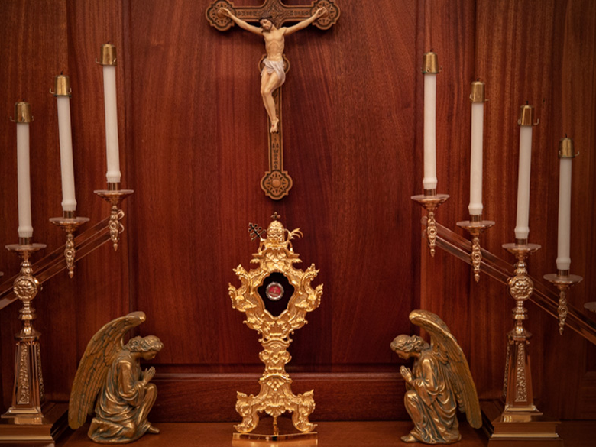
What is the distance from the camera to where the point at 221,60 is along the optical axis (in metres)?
1.84

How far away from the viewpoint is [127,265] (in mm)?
1851

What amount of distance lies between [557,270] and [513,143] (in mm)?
310

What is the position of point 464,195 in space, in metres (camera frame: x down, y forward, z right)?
(-0.06, 1.85, 0.39)

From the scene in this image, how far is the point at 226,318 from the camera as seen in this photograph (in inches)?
74.4

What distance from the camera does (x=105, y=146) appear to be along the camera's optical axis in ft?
6.03

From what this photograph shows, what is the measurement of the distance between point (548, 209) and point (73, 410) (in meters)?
1.18

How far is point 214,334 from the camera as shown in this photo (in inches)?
74.5

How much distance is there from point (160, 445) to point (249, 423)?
200 mm

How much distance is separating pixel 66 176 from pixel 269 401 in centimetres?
66

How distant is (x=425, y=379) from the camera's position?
1.73m

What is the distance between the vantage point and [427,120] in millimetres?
1642

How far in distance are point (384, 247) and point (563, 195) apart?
1.38ft

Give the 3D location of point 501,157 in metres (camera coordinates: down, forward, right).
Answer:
(-0.15, 1.85, 0.47)

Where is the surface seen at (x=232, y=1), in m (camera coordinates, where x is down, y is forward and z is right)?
(-0.52, 1.83, -0.15)

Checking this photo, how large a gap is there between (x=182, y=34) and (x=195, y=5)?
0.24 ft

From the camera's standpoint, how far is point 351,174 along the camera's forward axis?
1862mm

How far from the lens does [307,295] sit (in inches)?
67.3
